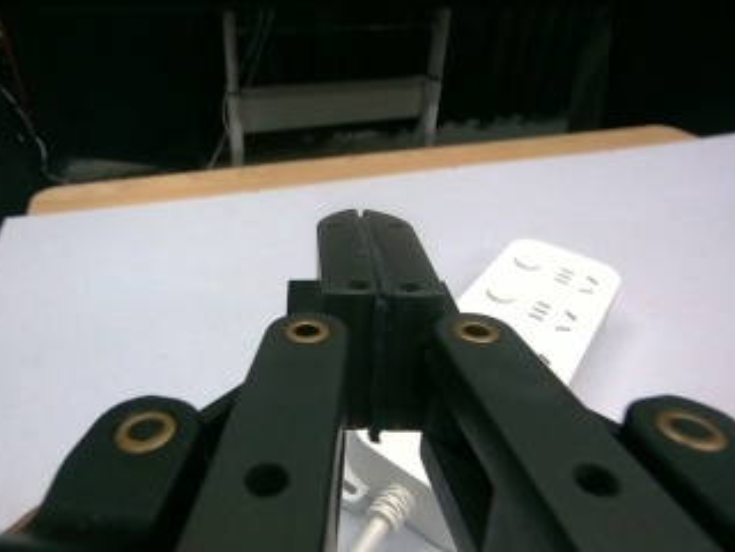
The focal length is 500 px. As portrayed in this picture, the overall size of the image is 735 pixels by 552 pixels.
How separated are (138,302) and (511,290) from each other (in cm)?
22.9

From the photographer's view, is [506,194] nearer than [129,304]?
No

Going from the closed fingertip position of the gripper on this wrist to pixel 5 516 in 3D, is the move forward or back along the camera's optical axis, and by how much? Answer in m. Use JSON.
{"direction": "forward", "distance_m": 0.076}

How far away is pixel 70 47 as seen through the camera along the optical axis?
175.1 cm

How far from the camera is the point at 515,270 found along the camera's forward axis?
1.037 feet

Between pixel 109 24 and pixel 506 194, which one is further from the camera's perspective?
pixel 109 24

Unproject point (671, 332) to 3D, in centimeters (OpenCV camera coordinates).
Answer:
(18.8, 3.5, 32.5)

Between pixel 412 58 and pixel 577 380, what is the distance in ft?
7.433

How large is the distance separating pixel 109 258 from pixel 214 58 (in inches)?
70.15

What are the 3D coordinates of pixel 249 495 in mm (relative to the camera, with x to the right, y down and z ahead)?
(-12, 22, 49)

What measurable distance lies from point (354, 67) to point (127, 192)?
1.985 meters

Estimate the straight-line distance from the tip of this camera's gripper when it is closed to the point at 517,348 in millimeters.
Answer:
43

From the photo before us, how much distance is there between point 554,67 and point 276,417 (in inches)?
110.70

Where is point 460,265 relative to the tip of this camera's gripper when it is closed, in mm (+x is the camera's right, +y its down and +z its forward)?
(67, -10, 260)

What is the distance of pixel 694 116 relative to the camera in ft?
4.445

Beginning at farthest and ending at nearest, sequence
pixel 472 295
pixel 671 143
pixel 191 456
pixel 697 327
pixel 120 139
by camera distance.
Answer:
pixel 120 139 → pixel 671 143 → pixel 697 327 → pixel 472 295 → pixel 191 456

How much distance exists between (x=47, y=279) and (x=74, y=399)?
4.80 inches

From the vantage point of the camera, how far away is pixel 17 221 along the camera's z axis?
381mm

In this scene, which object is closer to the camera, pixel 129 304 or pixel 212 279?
pixel 129 304

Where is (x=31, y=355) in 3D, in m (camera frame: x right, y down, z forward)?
(-0.188, 0.044, 0.262)

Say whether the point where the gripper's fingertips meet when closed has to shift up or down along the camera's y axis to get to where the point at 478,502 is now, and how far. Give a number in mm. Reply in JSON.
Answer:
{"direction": "down", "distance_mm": 30}

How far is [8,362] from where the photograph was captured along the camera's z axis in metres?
0.256

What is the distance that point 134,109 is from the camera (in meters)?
1.915

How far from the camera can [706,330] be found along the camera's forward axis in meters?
0.330

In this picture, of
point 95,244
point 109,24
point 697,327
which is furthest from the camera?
point 109,24

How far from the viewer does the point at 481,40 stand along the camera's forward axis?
7.851 ft

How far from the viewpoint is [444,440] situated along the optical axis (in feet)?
0.267
